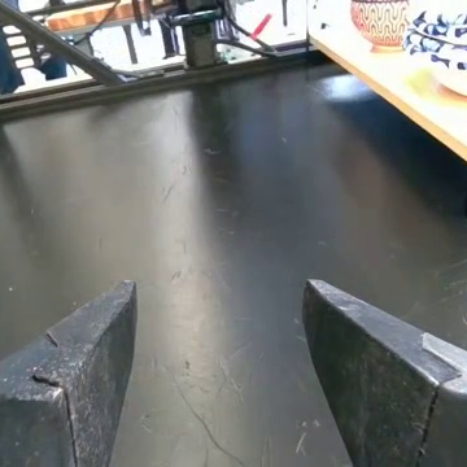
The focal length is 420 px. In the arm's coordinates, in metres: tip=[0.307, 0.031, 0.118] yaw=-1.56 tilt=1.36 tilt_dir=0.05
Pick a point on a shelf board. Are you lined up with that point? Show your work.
Shelf board: at (449, 114)
Going straight down, the gripper lands: below the picture
Error right in the picture ≈ 0.186 m
Error up in the picture ≈ 0.249 m
Picture right, in the arm's axes = (cos(yaw), sin(yaw)) = (cos(-1.56), sin(-1.56)) = (0.011, -1.000)
Picture up, in the arm's axes = (-sin(yaw), cos(yaw)) = (1.000, 0.011)
Move = error right · picture right + error up · picture up = 0.186 · (0.011, -1.000) + 0.249 · (1.000, 0.011) = (0.251, -0.183) m
Target = tip + move = (0.307, 0.031) + (0.251, -0.183) = (0.558, -0.152) m
Length of the move = √(0.251² + (-0.183)²) = 0.311 m
Lined up (within 0.02 m)? 0.311 ≥ 0.02, so no
